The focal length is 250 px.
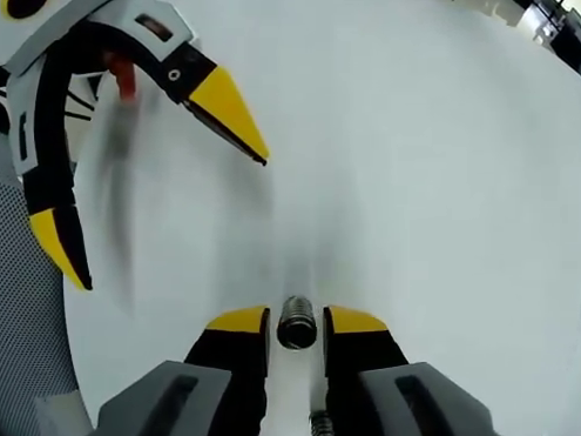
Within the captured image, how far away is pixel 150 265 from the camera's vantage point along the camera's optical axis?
14.6cm

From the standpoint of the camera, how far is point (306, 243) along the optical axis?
0.487 ft

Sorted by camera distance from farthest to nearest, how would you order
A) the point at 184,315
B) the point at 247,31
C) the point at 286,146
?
the point at 247,31 → the point at 286,146 → the point at 184,315

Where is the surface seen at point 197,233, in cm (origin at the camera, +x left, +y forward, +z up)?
(5.9, 15.0, -1.0)

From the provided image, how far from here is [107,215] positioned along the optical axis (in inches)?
6.04

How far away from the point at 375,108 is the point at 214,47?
6.13 inches

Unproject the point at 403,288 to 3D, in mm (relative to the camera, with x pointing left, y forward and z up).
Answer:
(-71, 141, -45)

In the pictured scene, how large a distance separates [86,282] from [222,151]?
12.4 centimetres

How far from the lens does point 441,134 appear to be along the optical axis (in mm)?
163

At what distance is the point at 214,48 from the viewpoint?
0.602 feet

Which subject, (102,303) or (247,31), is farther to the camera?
(247,31)

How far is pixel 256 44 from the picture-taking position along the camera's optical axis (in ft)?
0.601

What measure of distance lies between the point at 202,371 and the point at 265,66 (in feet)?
0.675

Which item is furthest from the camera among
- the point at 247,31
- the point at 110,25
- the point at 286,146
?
the point at 247,31

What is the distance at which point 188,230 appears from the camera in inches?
5.93

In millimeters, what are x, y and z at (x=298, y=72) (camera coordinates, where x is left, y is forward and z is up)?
(-7, 175, 116)

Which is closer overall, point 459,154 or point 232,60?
point 459,154

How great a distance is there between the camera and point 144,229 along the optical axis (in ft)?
0.495

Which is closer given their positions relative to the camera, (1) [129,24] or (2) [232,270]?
(1) [129,24]

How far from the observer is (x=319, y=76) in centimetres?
17.4

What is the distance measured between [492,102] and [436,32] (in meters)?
0.107

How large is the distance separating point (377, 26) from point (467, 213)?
0.202 m

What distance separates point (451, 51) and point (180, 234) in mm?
317
